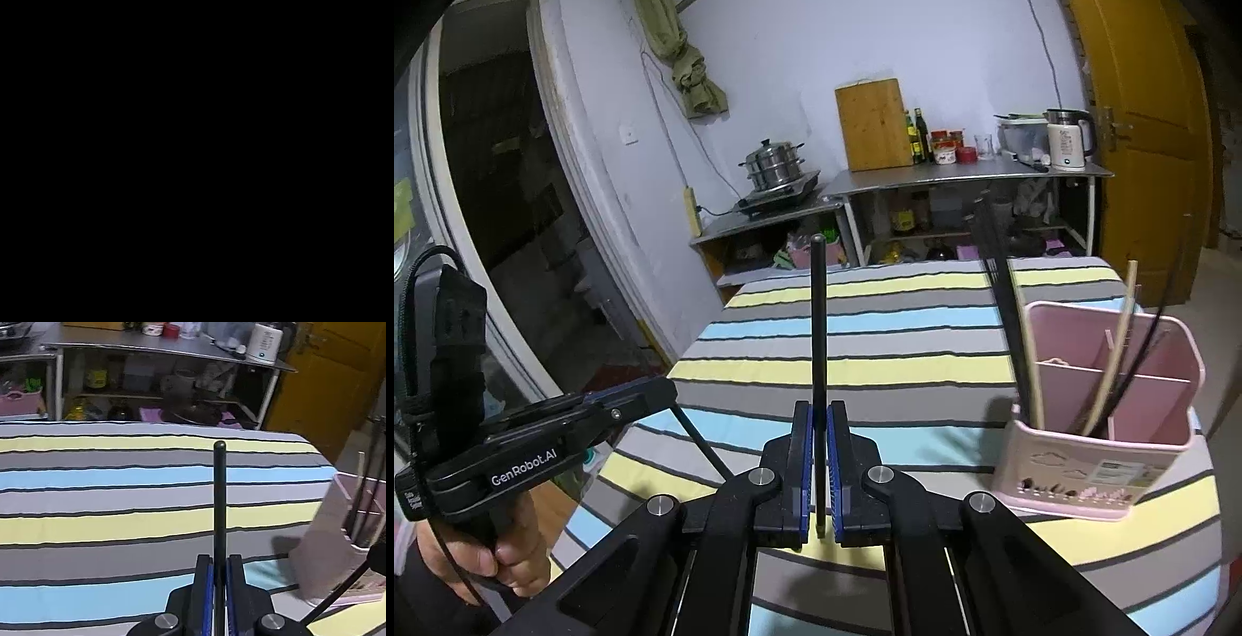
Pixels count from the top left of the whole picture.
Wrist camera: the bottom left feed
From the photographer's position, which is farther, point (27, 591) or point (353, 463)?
point (353, 463)

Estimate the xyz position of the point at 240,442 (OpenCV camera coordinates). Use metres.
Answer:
(0.101, -0.079, 0.626)

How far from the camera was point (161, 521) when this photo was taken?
392 millimetres

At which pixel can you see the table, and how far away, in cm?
(82, 497), 39.6 cm

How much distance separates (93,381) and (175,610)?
58.99 inches

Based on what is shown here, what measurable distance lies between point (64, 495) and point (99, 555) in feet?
0.383

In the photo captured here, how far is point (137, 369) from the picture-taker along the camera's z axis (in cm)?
144.7

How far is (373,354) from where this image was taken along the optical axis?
155.7cm

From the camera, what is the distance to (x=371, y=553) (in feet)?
0.463

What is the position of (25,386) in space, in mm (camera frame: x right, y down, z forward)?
(-688, -376, 1020)

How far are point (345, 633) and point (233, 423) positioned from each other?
1.250 meters

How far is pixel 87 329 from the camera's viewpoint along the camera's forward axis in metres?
1.224

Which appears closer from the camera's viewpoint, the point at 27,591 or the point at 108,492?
the point at 27,591

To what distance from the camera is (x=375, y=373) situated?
5.496 feet

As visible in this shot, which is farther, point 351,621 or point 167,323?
point 167,323

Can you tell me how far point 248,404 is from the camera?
64.89 inches

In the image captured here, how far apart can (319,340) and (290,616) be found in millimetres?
1541

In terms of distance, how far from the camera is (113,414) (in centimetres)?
159.1
